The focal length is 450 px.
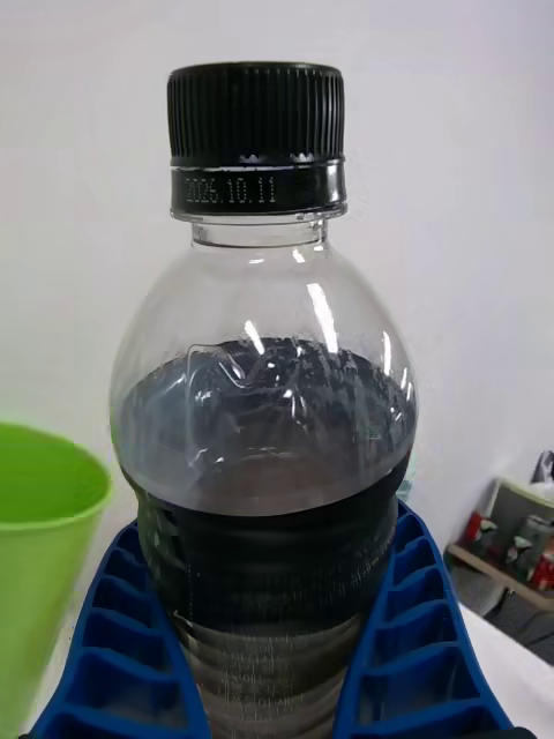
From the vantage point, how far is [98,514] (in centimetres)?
32.4

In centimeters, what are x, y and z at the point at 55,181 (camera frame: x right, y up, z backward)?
(-18.0, 15.6, -36.9)

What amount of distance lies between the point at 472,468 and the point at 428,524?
9.33 inches

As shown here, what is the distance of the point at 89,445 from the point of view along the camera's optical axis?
1.532 ft

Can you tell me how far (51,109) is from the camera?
353mm

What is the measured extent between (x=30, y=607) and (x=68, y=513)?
0.10 metres

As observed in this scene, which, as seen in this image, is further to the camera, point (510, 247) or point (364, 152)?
point (510, 247)

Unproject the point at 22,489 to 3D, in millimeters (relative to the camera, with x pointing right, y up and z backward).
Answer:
(-226, -105, -403)

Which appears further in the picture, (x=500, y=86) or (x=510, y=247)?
(x=510, y=247)

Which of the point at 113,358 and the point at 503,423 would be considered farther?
the point at 503,423

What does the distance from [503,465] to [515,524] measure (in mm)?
201

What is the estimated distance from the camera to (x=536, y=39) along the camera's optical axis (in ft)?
2.70

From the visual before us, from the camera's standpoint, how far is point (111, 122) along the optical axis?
38.5cm

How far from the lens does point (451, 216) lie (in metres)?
0.82

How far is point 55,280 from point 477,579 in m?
1.65

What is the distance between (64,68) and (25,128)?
0.06 metres

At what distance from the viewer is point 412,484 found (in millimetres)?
1106

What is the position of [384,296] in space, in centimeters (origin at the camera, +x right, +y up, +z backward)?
(18.3, 12.7, -75.9)

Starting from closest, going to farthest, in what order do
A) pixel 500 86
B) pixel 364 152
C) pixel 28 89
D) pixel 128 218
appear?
pixel 28 89 → pixel 128 218 → pixel 364 152 → pixel 500 86

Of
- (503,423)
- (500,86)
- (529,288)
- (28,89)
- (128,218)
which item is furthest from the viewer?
(503,423)

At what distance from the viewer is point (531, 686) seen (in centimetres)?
69.3

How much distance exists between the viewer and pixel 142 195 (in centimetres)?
42.2

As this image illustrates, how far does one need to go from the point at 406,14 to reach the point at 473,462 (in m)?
1.16
